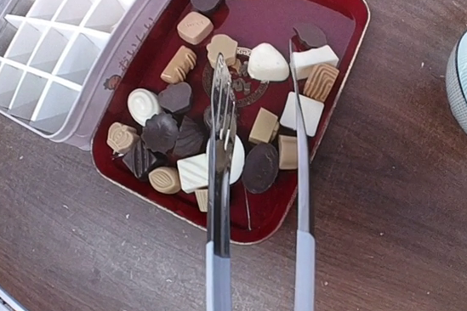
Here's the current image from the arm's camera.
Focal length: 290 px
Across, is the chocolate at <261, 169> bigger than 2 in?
no
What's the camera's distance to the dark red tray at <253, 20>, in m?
about 0.22 m
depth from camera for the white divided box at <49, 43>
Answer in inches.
about 7 in
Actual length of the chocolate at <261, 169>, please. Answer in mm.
about 37 mm
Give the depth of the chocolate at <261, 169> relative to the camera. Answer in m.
about 0.20 m
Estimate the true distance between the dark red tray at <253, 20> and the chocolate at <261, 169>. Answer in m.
about 0.14 m
